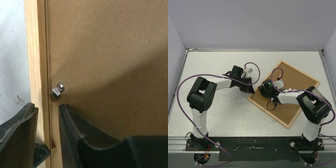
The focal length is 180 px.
Of the two, the backing board near 148,47 and the rail near 34,47, which is closest to the camera? Use a full sentence.
Of the backing board near 148,47 and the rail near 34,47, the lower depth value goes to the backing board.

Pixel 70,112 vs pixel 16,47: is the first one nearer the camera? True or false?
True.

If you measured from the camera, how much farther would pixel 85,70 be than pixel 154,0? Use a full sentence.
The distance from the camera to pixel 85,70 minus the distance to pixel 154,0 comes out to 35 millimetres.

